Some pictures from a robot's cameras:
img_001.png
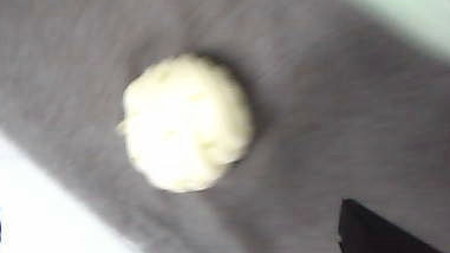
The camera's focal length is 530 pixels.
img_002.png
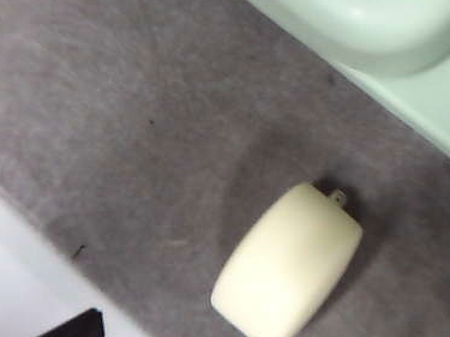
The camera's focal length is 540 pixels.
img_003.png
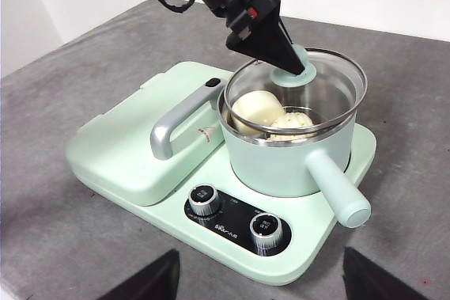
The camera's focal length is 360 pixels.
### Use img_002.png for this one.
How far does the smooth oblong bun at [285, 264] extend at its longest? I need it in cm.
Along its longest axis, the smooth oblong bun at [285, 264] measures 7.1 cm.

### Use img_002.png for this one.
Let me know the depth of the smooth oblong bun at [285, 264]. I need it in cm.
As far as I can tell, the smooth oblong bun at [285, 264] is 19.2 cm from the camera.

